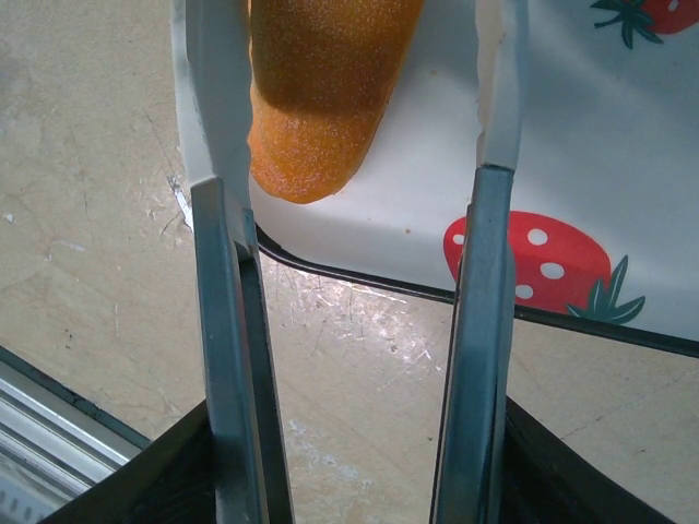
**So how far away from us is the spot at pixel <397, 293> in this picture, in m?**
approx. 0.198m

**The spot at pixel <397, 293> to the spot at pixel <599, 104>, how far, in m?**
approx. 0.109m

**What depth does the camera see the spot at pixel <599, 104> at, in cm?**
approx. 15.4cm

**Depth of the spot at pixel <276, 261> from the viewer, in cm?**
approx. 18.8cm

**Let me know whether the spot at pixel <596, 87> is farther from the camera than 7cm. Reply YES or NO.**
YES

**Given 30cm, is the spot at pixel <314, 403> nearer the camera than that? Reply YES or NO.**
YES

